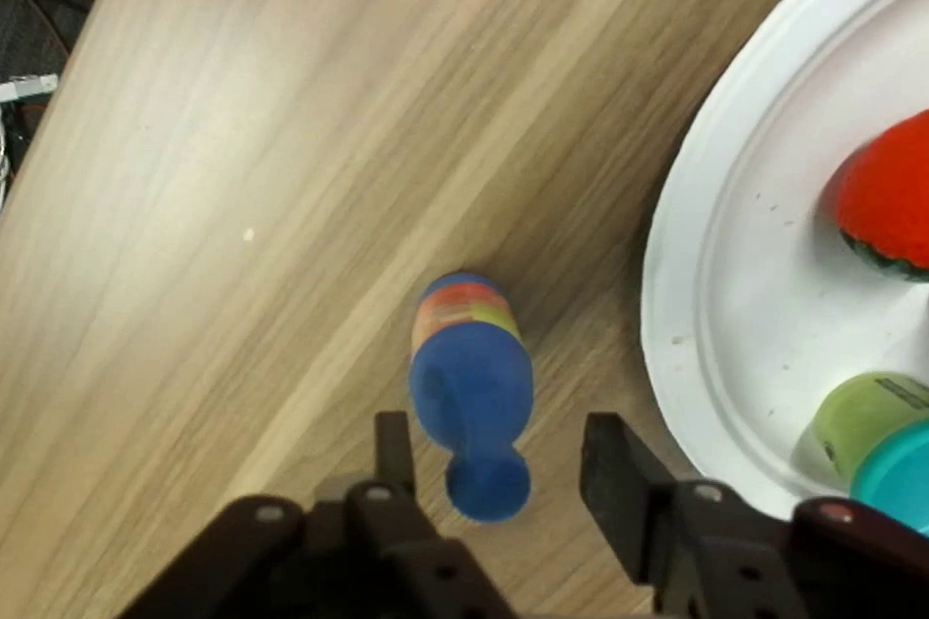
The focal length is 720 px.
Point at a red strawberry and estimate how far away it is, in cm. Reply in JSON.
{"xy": [920, 187], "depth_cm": 18.7}
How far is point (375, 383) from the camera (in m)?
0.260
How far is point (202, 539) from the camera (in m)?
0.111
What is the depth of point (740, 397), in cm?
24.7
